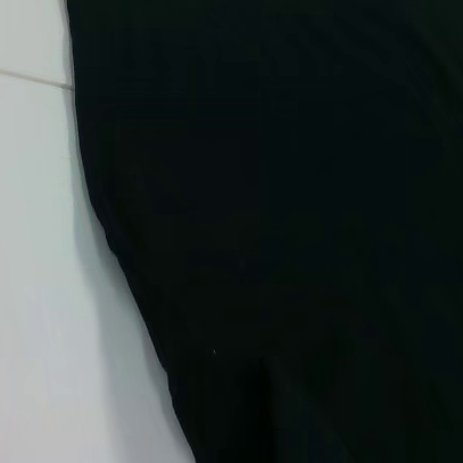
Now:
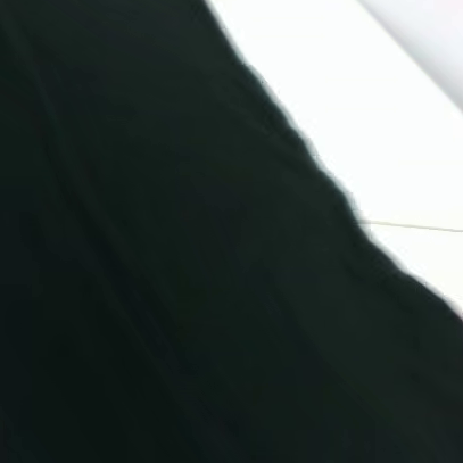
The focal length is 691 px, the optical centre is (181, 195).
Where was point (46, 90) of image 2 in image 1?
out of view
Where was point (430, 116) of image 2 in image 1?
out of view
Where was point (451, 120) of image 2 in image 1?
out of view
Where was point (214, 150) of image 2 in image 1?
out of view
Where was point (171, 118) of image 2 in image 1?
out of view
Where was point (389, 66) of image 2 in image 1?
out of view
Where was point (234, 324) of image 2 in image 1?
out of view
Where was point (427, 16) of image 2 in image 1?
out of view
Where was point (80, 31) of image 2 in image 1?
out of view
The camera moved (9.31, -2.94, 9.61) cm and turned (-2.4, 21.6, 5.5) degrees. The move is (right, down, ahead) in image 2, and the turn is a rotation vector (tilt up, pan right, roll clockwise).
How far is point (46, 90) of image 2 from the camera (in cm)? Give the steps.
In image 1: out of view, so can't triangulate
Estimated depth ≈ 40.8 cm
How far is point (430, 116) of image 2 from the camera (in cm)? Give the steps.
In image 1: out of view, so can't triangulate
Estimated depth ≈ 79.9 cm
